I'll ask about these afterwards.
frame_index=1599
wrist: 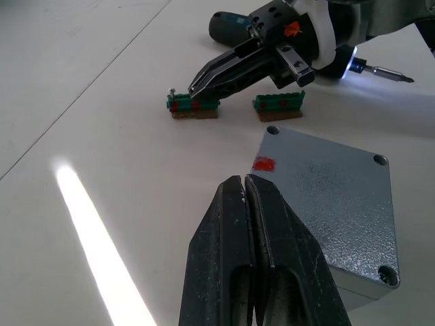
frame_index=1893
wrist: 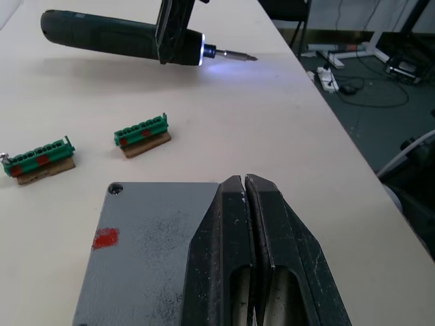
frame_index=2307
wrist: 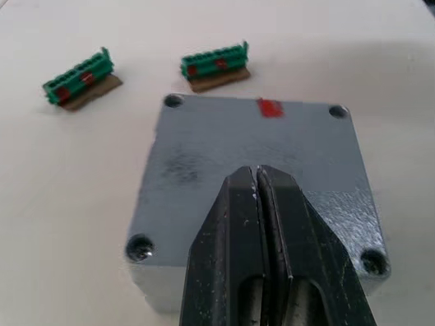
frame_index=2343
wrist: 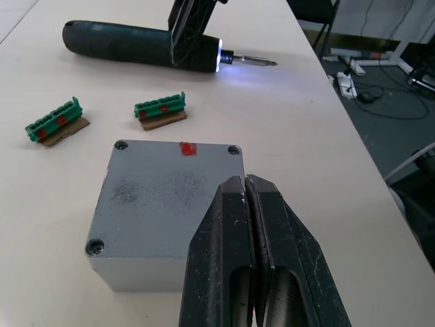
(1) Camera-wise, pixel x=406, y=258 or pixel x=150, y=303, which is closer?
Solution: Pixel x=150, y=303
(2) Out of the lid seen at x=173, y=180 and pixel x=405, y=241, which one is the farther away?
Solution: Pixel x=405, y=241
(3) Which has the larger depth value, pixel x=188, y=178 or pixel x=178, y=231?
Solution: Pixel x=188, y=178
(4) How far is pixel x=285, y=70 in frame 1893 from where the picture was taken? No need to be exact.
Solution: 32 cm
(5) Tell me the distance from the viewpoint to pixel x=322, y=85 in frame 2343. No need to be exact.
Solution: 31 cm
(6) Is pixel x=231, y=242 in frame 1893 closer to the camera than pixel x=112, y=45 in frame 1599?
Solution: Yes
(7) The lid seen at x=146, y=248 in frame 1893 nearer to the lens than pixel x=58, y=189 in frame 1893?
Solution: Yes
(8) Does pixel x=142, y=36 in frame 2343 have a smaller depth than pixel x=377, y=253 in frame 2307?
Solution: No
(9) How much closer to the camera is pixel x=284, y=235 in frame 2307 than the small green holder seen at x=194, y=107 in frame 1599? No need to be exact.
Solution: 17 cm
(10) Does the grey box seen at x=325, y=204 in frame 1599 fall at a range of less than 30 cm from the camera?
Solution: Yes
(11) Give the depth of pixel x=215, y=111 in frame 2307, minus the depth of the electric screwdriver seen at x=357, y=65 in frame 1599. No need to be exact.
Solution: -15 cm
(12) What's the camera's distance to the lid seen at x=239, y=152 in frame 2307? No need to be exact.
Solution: 12 cm
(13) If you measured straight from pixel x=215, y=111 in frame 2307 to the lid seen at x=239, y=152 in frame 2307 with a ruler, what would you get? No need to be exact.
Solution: 2 cm
